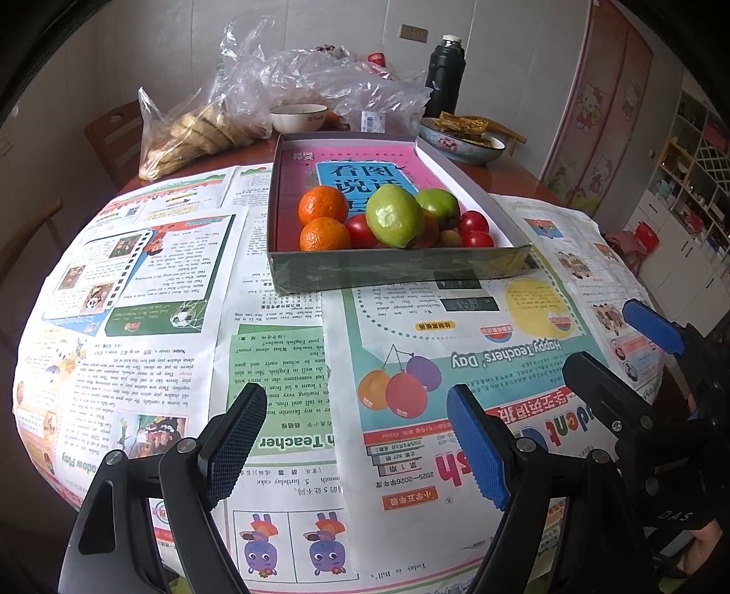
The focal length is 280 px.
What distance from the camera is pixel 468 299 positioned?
222 mm

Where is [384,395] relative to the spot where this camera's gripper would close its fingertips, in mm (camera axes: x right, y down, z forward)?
(15, 16, 35)

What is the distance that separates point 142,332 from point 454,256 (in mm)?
251

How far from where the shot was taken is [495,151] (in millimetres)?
418

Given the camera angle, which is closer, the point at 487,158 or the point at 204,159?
the point at 204,159

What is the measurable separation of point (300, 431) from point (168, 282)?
0.174 meters

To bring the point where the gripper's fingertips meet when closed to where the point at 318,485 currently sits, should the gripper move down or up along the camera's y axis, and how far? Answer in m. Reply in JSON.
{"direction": "down", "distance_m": 0.057}

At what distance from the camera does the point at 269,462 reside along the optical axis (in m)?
0.133

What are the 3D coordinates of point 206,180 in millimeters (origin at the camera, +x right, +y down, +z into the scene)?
(-223, -192, 333)

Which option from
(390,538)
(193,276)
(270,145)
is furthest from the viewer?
(270,145)

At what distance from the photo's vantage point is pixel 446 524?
115mm

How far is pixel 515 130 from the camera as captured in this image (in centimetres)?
114.9

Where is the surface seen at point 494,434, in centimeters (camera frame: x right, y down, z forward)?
(4.3, 3.9, 7.6)

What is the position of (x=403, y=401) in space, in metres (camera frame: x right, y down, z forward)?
(0.026, 0.054, 0.163)

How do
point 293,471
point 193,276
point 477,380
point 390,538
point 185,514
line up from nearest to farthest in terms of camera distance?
point 185,514, point 390,538, point 293,471, point 477,380, point 193,276

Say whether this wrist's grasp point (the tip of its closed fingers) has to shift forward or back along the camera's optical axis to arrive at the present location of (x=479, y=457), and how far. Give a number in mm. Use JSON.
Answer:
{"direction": "back", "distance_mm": 54}

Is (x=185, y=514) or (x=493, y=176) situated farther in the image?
(x=493, y=176)

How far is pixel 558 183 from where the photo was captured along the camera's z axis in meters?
1.437

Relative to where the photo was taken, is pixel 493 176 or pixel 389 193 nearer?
pixel 389 193

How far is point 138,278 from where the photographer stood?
205mm

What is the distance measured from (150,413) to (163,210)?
0.896 feet

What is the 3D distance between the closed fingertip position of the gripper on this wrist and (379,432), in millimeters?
40

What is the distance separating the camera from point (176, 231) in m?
0.253

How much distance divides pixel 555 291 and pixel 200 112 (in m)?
0.581

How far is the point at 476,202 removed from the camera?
0.965 ft

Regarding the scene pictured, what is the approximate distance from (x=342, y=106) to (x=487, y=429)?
48.8cm

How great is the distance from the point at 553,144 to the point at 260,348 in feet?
6.351
